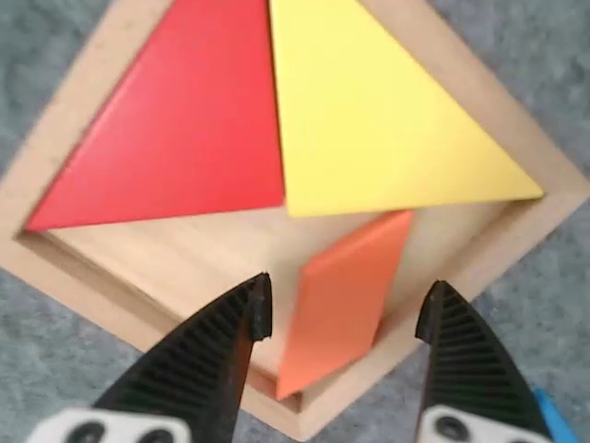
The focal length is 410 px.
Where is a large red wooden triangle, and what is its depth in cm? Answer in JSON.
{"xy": [185, 129], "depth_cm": 10.3}
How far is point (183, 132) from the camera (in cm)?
10.3
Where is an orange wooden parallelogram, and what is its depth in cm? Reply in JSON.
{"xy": [336, 323], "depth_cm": 12.6}
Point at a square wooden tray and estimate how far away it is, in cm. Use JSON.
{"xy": [158, 250], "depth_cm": 12.3}
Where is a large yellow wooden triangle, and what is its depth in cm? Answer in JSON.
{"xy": [369, 121], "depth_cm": 10.4}
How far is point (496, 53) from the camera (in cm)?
10.8
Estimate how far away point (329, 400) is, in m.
0.140
